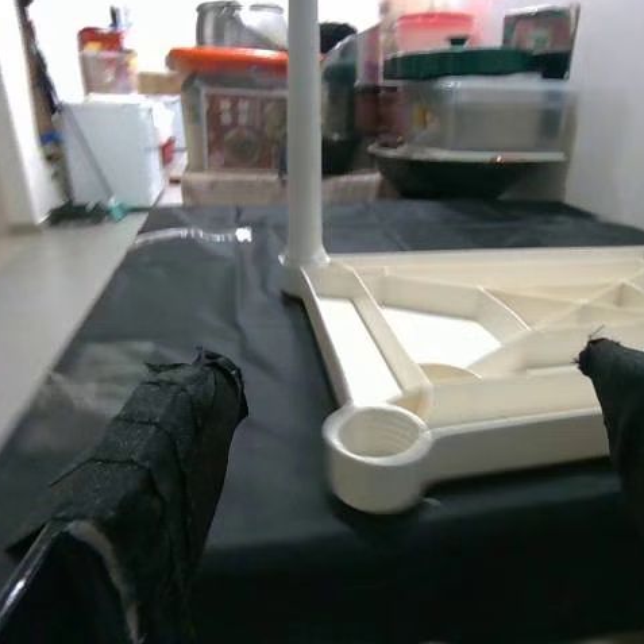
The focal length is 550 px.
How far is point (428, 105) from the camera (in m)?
1.143
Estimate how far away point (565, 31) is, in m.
1.109
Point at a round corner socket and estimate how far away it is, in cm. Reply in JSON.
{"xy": [380, 444], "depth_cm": 32.1}
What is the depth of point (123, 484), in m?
0.062
